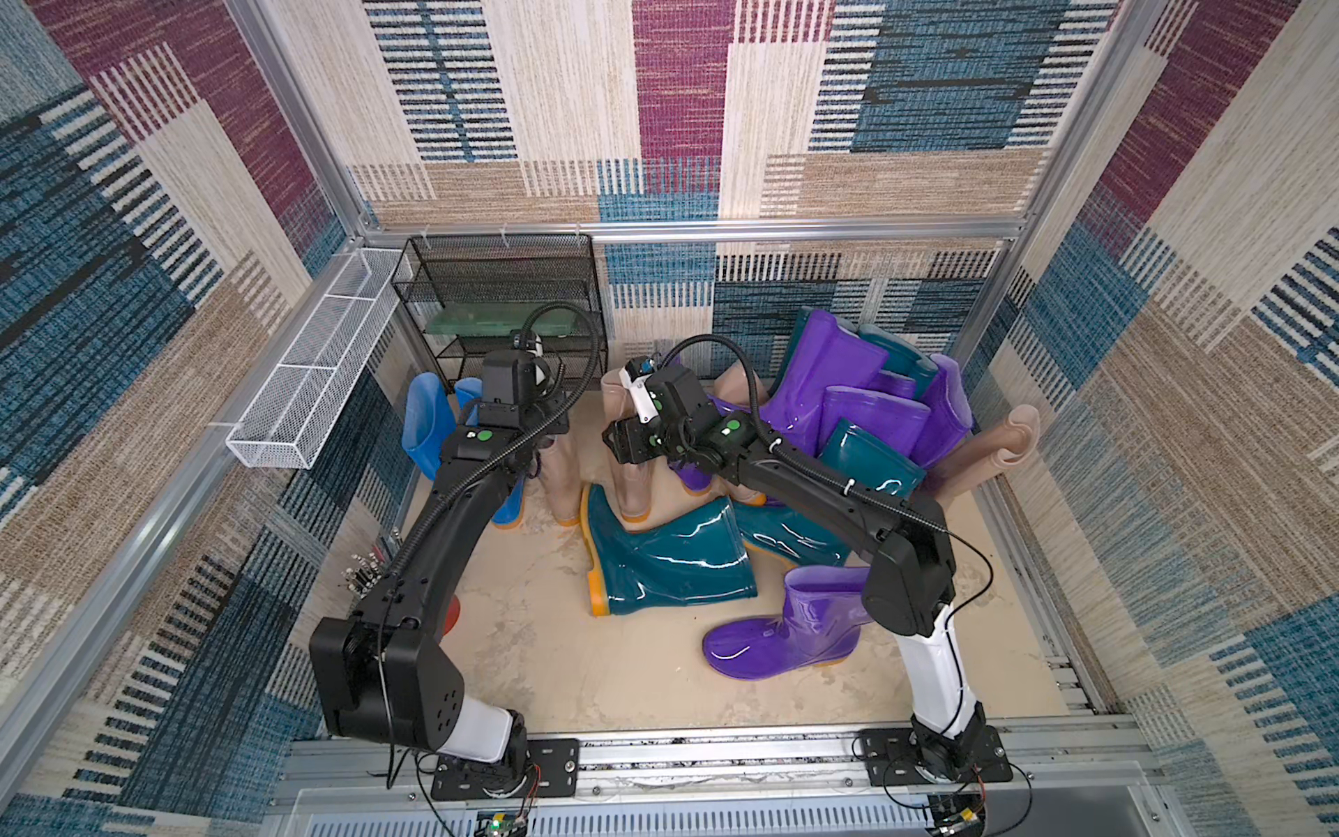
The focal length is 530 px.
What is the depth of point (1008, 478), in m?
1.072
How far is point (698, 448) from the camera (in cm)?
64.0
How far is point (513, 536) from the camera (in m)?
0.990
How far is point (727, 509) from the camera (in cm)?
91.0
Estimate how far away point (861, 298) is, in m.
1.111
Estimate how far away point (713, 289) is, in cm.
109.1
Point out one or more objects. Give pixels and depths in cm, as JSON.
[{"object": "teal rain boot back", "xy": [901, 356], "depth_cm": 92.5}]
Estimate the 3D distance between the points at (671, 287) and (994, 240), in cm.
63.0
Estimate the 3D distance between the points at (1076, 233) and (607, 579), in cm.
95.1
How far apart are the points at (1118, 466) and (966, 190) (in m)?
0.520
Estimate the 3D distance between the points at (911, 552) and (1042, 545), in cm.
65.6
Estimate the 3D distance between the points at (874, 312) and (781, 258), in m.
0.261
